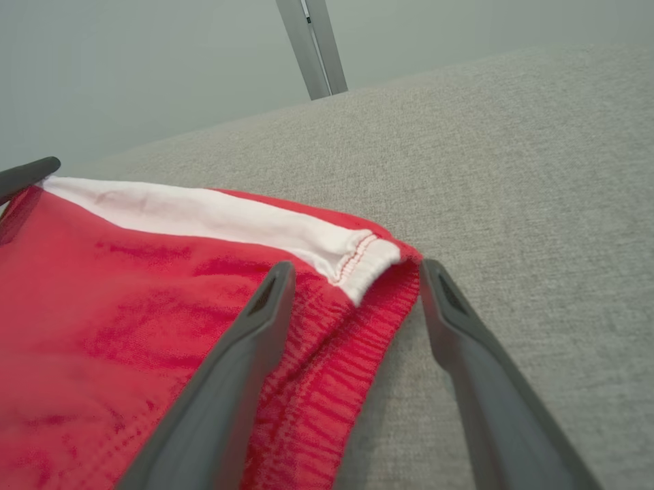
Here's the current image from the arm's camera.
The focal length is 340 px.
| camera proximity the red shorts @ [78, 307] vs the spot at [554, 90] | the red shorts @ [78, 307] |
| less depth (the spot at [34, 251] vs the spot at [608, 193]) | the spot at [608, 193] |
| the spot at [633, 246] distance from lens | 4.2 inches |
